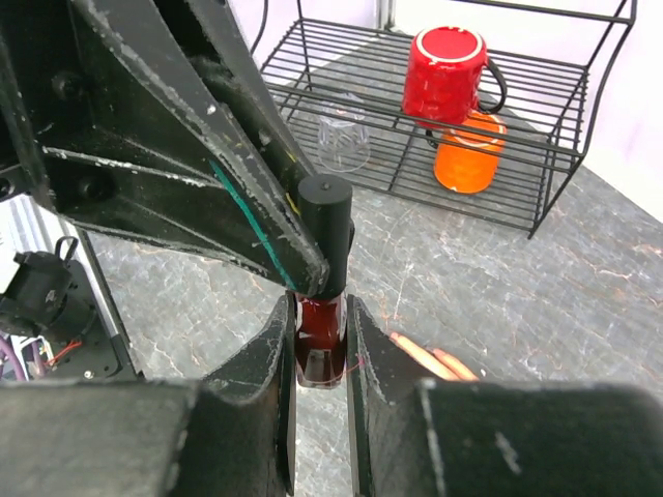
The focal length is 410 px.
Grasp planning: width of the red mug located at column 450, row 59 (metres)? Around 0.117 m across.
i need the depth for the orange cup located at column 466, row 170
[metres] The depth is 0.566 m.
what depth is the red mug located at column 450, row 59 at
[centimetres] 42.9 cm from the camera.
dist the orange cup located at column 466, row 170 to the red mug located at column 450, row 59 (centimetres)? I'd say 17.6 cm.
